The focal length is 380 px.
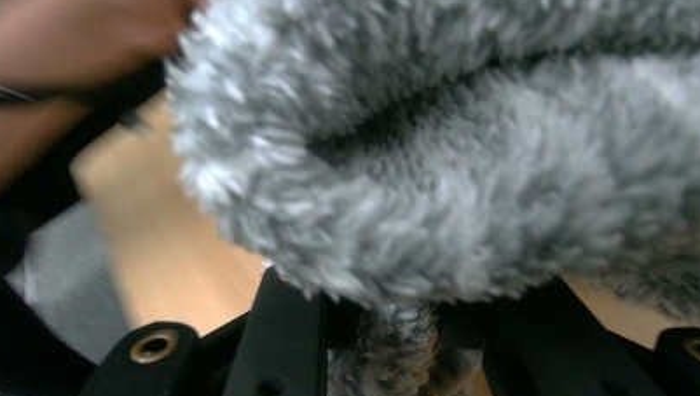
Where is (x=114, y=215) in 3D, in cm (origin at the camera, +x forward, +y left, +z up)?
(33.0, 20.5, -1.5)

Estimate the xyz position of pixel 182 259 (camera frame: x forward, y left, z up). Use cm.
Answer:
(26.8, 11.8, -4.3)

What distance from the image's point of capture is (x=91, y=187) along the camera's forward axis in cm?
37.2

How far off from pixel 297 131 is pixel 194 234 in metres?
0.249

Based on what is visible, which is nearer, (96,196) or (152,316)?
(152,316)

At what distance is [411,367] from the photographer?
3.12 inches

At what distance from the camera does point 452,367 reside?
8.9 cm

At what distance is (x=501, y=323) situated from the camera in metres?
0.064

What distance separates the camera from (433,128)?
60mm

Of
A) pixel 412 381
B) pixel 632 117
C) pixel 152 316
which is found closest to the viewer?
pixel 632 117

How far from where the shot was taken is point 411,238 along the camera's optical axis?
0.055 meters

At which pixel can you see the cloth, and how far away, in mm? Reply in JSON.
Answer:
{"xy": [472, 164], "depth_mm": 57}

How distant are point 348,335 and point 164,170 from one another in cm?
32.1

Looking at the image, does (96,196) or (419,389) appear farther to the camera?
(96,196)

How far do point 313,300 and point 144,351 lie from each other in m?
0.028

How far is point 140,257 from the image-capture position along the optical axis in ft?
0.932

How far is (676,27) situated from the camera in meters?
0.053
